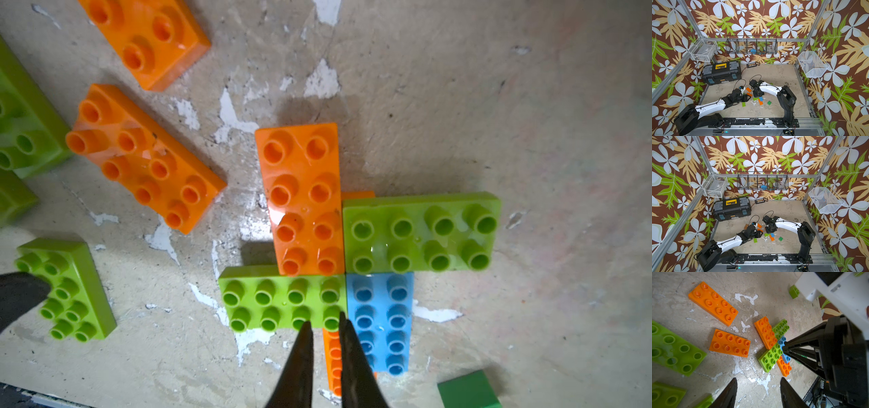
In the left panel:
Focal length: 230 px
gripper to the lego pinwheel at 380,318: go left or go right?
right

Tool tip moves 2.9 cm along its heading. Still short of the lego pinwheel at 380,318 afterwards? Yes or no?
No.

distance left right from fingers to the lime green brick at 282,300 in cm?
2.2 to the left

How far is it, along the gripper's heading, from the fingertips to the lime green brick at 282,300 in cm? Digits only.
2.1

